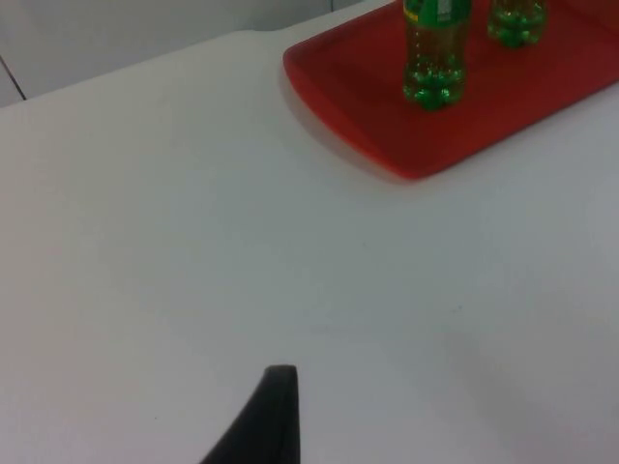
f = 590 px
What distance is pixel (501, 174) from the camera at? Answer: 54.3 centimeters.
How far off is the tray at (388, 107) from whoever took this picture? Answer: 61.4 centimeters.
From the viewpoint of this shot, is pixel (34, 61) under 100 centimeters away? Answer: Yes.
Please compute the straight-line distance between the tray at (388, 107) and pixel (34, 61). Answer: 40.1 centimeters.
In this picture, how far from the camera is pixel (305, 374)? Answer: 43.6 centimeters.
